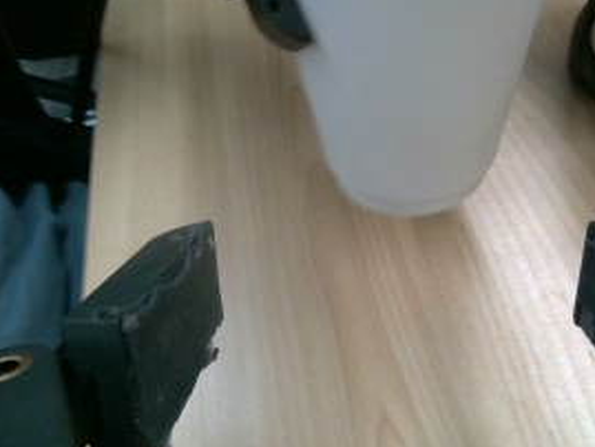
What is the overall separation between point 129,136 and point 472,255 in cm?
21.3

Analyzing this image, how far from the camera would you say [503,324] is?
0.18 metres

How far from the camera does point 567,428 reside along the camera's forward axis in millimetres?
156

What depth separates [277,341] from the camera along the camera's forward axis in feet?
0.68

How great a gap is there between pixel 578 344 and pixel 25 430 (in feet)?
0.58

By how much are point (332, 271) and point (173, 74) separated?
18.3 cm

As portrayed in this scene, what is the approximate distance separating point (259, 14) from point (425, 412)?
0.478 ft

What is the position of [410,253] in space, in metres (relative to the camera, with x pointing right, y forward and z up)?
(0.050, 0.207, -0.013)

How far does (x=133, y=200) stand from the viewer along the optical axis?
273mm

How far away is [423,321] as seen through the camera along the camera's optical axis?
190mm

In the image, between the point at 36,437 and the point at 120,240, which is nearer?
the point at 36,437

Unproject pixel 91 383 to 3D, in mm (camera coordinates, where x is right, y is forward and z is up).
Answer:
(-27, 68, -21)

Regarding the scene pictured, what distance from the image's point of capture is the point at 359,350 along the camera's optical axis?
193 millimetres

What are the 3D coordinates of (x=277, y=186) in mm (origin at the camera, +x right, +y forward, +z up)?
(-9, 248, 19)

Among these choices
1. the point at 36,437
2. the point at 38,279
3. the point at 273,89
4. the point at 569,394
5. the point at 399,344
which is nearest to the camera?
the point at 36,437

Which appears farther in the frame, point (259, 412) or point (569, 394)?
point (259, 412)

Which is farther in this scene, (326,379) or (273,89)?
(273,89)

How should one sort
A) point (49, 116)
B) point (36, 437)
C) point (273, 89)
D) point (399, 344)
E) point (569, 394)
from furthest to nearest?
point (49, 116) > point (273, 89) > point (399, 344) > point (569, 394) > point (36, 437)

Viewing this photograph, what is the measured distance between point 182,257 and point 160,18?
1.054 feet

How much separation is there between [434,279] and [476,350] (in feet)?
0.11

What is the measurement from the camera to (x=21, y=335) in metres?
0.23

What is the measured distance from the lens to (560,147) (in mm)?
210

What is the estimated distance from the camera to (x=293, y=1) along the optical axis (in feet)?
0.43
